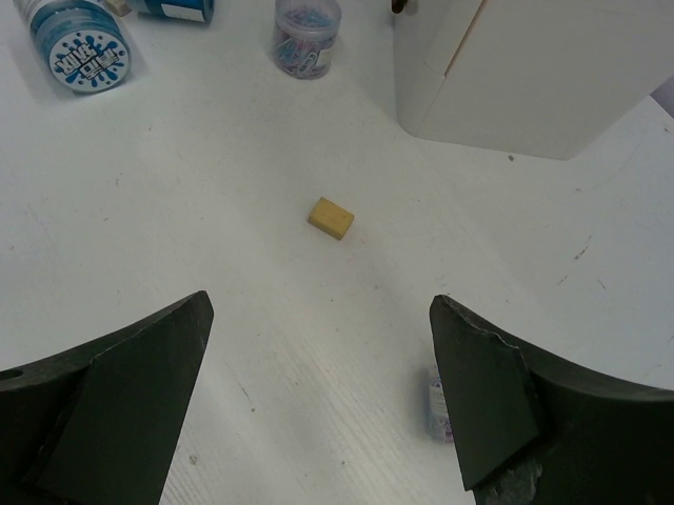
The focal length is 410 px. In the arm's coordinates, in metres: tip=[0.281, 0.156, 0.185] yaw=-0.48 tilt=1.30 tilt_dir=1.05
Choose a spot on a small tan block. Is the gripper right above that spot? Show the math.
Small tan block: at (329, 216)
Going straight down, the gripper lands at: (287, 370)
Offset right in the image ≈ 0.025 m
Offset up in the image ≈ 0.121 m
Image right, in the arm's axes = (cos(yaw), sin(yaw)) = (cos(-0.48), sin(-0.48)) = (0.887, -0.462)
Image up, in the arm's axes = (-sin(yaw), cos(yaw)) = (0.462, 0.887)
Move = offset right × image right + offset up × image up = 0.025 × (0.887, -0.462) + 0.121 × (0.462, 0.887) = (0.078, 0.096) m
Goal = tip + move = (0.281, 0.156) + (0.078, 0.096) = (0.359, 0.252) m
Length of the move = √(0.078² + 0.096²) = 0.124 m
Lined up (within 0.02 m)? 0.124 ≥ 0.02, so no
